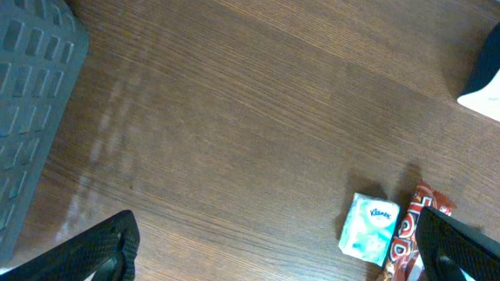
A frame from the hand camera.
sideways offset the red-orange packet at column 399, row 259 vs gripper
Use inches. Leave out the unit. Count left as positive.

-5.7

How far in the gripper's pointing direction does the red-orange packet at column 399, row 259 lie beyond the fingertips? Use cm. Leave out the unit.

16.1

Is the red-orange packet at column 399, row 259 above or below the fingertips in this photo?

below

